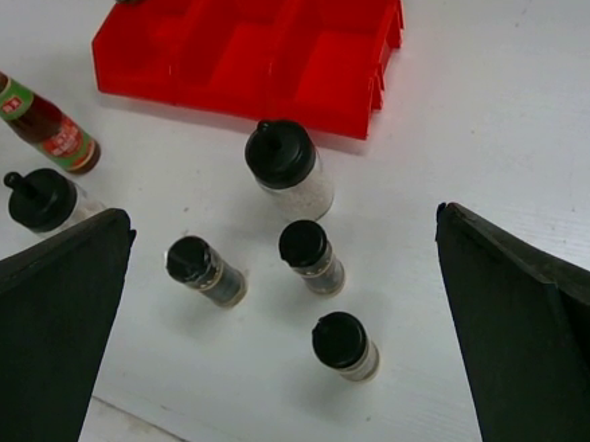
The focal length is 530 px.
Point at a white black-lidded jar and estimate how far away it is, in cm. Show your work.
Position in the image: (281, 156)
Edge pixels: (261, 186), (317, 155)
Apparent size = √((317 − 261)² + (186 − 155)²) = 64 px
Real size ≈ 5.8 cm
Distance = focal length × real size ÷ apparent size = 530 × 5.8 ÷ 64 = 48.0 cm
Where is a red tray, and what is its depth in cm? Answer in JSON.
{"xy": [237, 42], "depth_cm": 69.6}
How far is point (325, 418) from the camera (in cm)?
45.8
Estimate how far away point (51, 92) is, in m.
0.74
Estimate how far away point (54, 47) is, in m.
0.79
